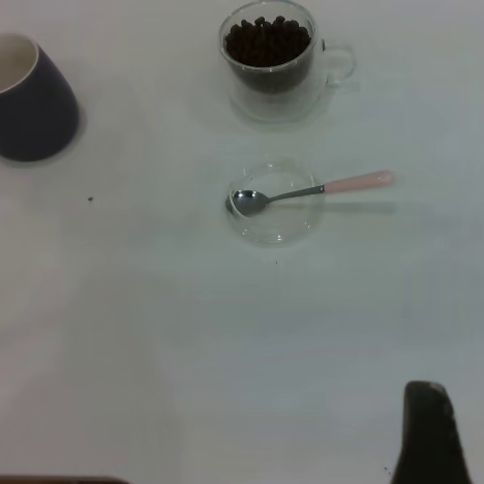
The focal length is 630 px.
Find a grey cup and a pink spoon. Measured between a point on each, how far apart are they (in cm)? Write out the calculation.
Grey cup: at (32, 97), depth: about 53.9 cm
Pink spoon: at (311, 191), depth: about 55.5 cm
Offset in the image plane: about 24.9 cm
Depth offset = 55.5 - 53.9 = 1.6 cm
Straight-line distance = sqrt(offset in the image plane^2 + depth offset^2) = sqrt(24.9^2 + 1.6^2) = 25.0 cm
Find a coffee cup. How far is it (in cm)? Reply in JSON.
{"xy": [268, 57], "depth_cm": 55.6}
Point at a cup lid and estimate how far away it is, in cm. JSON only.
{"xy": [273, 203], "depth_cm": 55.2}
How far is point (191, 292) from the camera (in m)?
0.515
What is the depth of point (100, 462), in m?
0.455
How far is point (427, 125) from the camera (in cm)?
58.2
